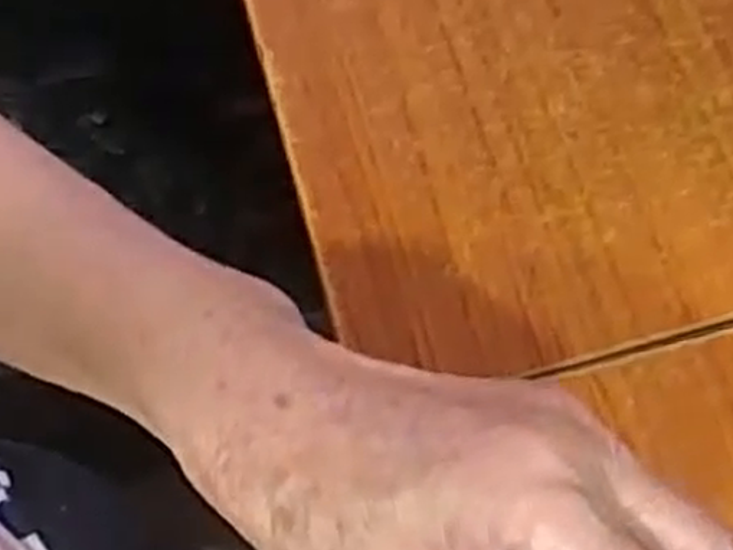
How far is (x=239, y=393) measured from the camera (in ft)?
0.811

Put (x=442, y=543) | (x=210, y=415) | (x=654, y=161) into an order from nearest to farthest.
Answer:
(x=442, y=543) → (x=210, y=415) → (x=654, y=161)

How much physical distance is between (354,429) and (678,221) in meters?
0.202

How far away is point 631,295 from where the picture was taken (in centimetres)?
37.8

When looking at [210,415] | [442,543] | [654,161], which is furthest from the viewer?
[654,161]

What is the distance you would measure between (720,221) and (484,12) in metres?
0.125

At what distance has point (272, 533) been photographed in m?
0.239

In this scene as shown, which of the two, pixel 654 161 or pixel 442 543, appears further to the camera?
pixel 654 161

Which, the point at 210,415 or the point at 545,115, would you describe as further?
the point at 545,115

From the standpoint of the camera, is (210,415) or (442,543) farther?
(210,415)

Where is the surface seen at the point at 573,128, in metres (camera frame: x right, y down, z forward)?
(0.079, -0.056, 0.407)

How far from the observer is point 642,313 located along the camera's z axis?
1.233ft

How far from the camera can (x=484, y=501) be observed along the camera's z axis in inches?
8.51

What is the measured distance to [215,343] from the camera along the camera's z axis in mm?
255

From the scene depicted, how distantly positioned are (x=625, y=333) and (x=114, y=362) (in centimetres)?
18.8

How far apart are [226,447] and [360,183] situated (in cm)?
17.4

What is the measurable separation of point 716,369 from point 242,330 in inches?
7.30

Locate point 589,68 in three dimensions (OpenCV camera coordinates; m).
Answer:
(0.088, -0.082, 0.418)

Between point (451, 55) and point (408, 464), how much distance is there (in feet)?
0.765

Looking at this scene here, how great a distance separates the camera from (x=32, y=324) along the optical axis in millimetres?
277

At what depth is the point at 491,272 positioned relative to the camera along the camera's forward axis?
1.258 ft

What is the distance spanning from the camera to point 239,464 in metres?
0.241

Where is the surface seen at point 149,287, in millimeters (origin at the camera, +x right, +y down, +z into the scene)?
(-52, 3, 264)
